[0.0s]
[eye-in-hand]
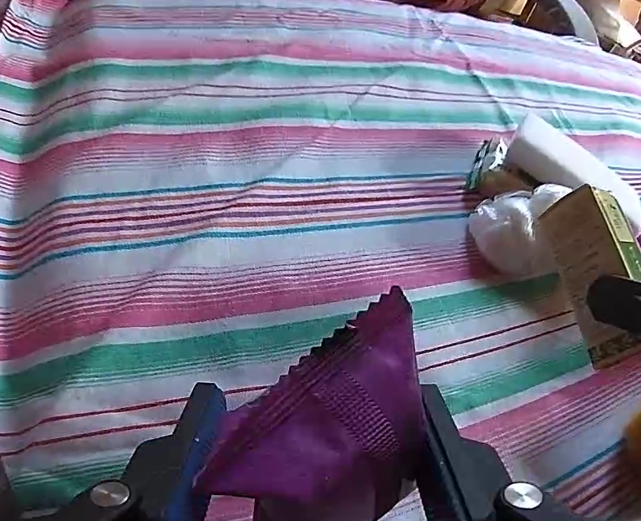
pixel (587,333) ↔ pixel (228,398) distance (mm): 144
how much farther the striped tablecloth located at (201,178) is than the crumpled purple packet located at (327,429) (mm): 154
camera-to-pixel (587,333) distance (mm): 187
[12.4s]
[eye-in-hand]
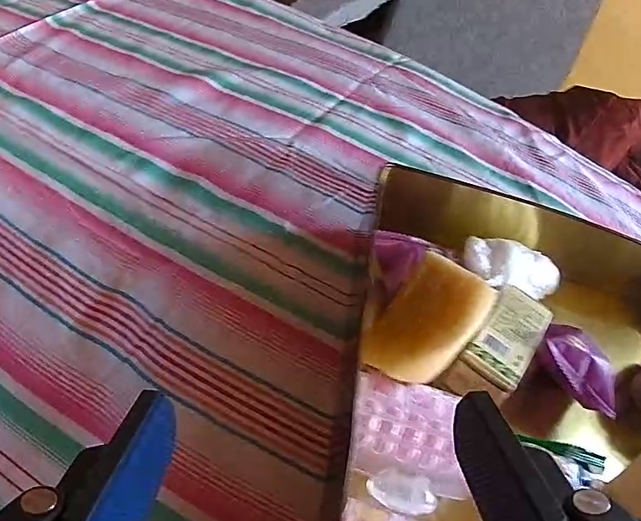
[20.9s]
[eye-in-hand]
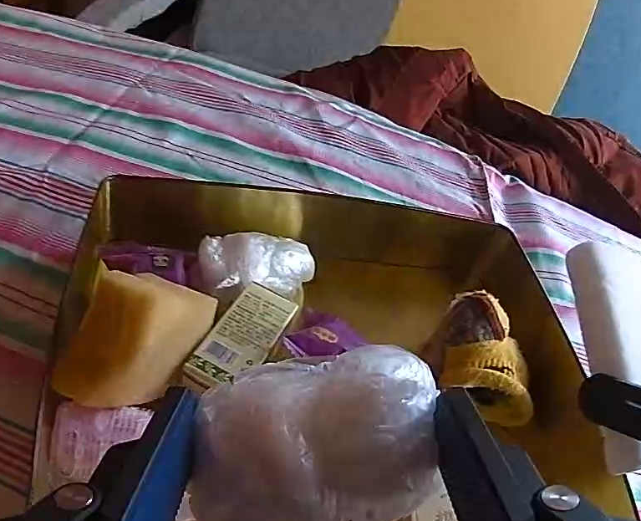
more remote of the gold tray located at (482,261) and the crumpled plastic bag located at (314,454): gold tray
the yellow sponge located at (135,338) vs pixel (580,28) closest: yellow sponge located at (135,338)
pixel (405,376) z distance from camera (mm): 118
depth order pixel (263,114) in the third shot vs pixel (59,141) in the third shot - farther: pixel (263,114) in the third shot
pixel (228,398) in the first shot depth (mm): 183
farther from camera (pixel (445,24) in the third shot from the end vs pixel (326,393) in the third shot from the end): pixel (445,24) in the third shot from the end
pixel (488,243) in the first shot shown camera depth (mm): 256
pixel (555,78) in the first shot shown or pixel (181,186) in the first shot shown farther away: pixel (555,78) in the first shot shown
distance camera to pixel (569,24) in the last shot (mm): 868
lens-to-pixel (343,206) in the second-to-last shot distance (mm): 343
